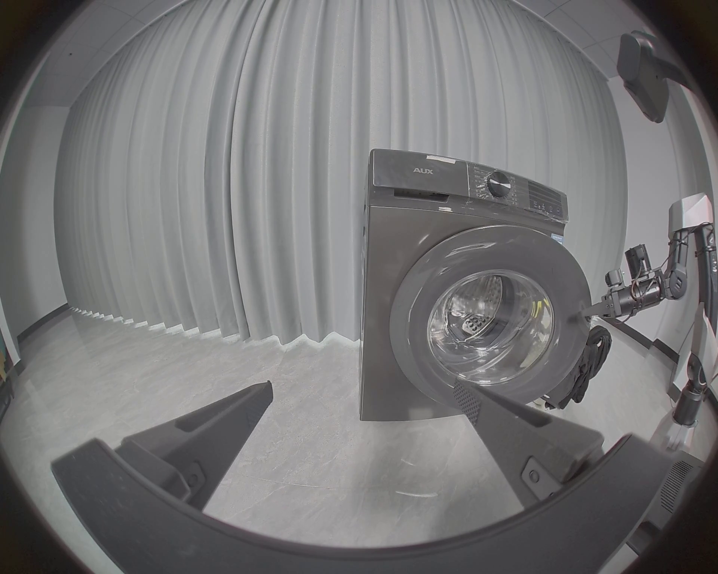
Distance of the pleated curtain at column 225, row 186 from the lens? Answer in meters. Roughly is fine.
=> The pleated curtain at column 225, row 186 appears at a camera distance of 0.76 m.
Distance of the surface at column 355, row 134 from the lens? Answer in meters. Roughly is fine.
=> The surface at column 355, row 134 appears at a camera distance of 0.74 m.
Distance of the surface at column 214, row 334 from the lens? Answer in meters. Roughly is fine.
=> The surface at column 214, row 334 appears at a camera distance of 1.09 m.
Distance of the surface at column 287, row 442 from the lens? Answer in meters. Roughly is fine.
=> The surface at column 287, row 442 appears at a camera distance of 0.53 m.
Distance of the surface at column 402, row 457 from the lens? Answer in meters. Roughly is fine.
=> The surface at column 402, row 457 appears at a camera distance of 0.50 m.
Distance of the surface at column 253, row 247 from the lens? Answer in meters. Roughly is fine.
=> The surface at column 253, row 247 appears at a camera distance of 0.92 m.
